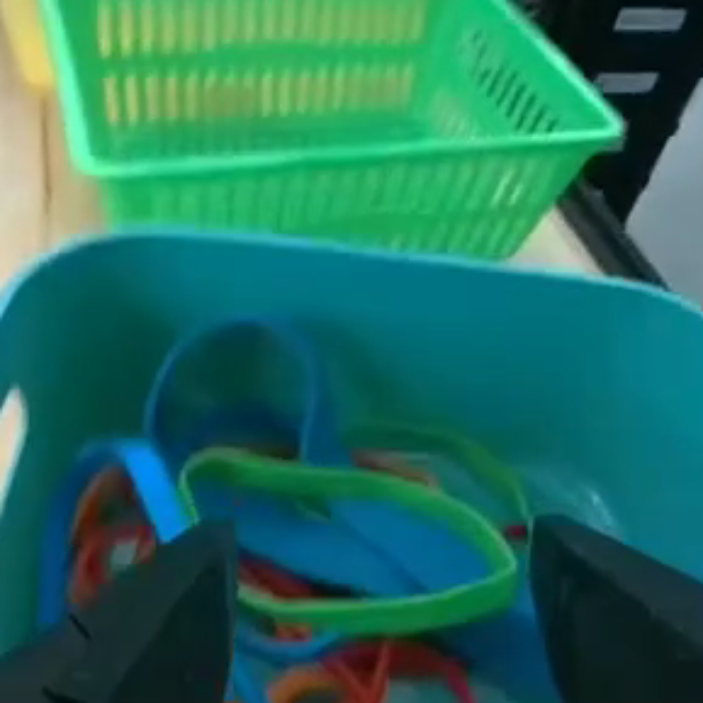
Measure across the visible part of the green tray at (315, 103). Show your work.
Actual size ≈ 15.2 cm
Opposite edges: (58, 91), (619, 121)
Size in pixels = √((619 - 58)² + (121 - 91)²) = 562 px
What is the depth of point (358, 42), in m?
0.288
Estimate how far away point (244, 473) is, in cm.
16.8
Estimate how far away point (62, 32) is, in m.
0.217
